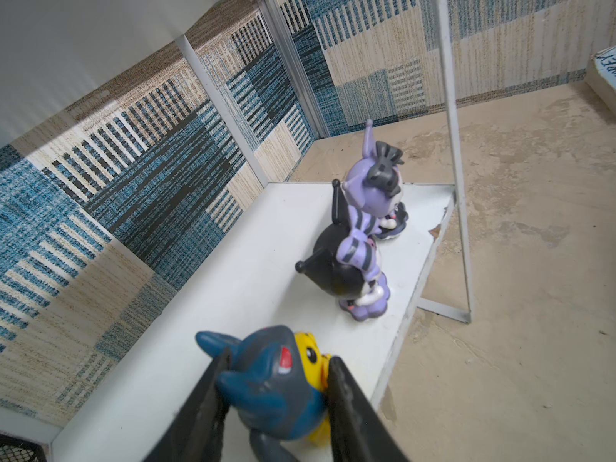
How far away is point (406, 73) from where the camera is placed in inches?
23.38

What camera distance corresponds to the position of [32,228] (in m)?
0.29

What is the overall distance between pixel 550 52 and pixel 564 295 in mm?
442

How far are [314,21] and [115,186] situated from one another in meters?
0.54

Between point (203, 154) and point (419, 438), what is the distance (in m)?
0.50

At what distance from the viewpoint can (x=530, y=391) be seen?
237 millimetres

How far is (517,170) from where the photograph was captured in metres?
0.39

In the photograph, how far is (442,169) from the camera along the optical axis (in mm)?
451

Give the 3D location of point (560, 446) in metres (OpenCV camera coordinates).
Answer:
(0.178, 0.143, 0.212)

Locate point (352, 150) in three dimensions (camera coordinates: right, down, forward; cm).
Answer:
(9.8, -17.7, 61.3)

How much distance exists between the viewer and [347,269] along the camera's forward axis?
0.382ft

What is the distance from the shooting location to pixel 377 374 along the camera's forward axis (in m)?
0.13

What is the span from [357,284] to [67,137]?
428 millimetres

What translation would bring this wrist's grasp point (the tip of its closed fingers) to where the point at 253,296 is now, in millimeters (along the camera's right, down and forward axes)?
(-31, -1, 103)

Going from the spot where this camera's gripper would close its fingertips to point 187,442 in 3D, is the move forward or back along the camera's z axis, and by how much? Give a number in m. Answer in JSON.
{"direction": "back", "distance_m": 0.037}

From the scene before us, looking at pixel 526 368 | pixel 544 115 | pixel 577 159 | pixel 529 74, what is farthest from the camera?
pixel 529 74

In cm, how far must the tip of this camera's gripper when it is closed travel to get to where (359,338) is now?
6.3

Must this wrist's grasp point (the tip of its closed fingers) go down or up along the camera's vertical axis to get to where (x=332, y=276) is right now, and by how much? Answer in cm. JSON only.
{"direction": "up", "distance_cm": 2.9}

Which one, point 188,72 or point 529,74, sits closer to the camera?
point 188,72

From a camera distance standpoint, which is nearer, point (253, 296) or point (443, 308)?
point (253, 296)

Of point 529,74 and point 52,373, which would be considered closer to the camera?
point 52,373

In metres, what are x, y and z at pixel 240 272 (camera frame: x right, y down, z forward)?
(-0.060, 0.034, 0.223)

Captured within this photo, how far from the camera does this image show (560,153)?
0.38 m

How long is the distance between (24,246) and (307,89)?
25.65 inches

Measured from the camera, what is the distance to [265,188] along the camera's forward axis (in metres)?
0.31

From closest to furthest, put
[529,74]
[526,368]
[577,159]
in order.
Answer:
[526,368]
[577,159]
[529,74]

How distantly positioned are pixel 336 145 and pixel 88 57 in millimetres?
585
